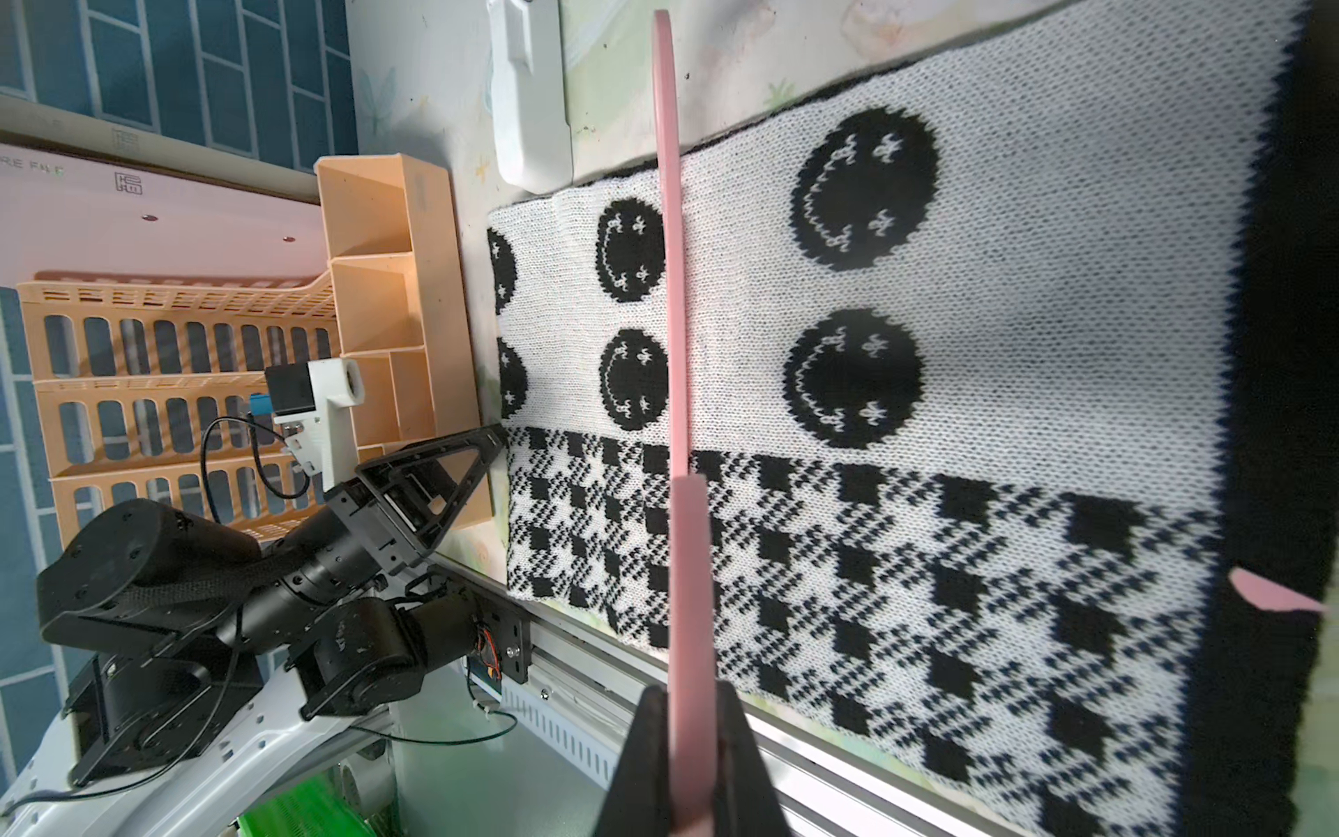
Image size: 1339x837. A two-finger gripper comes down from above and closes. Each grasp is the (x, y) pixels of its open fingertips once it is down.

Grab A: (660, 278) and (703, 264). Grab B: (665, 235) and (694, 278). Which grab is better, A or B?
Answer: A

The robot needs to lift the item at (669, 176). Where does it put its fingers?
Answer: [[658, 263], [702, 249]]

